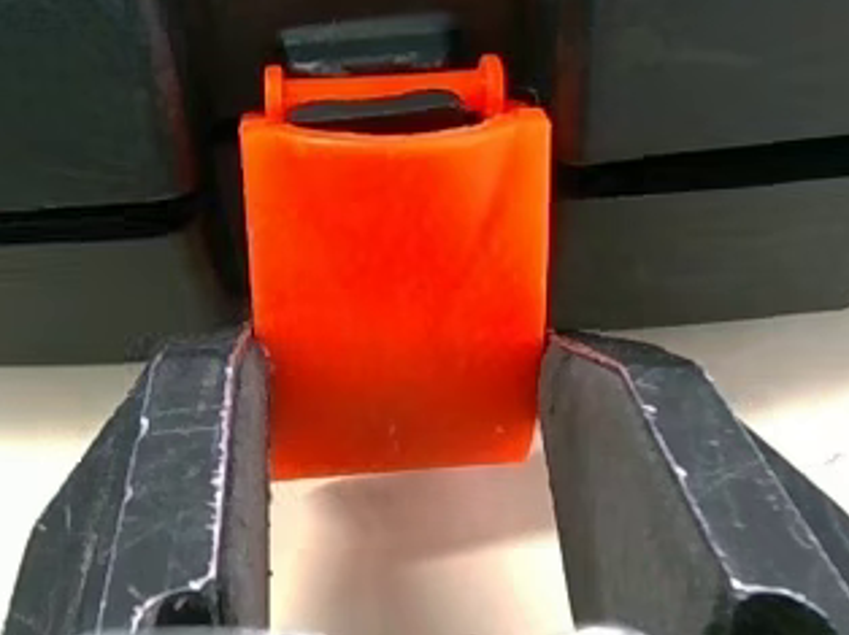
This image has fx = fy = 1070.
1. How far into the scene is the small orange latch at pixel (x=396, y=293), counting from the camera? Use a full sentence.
The range from the camera to the small orange latch at pixel (x=396, y=293) is 3.9 inches.
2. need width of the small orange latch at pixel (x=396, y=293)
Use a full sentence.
The real-world width of the small orange latch at pixel (x=396, y=293) is close to 1.1 inches.
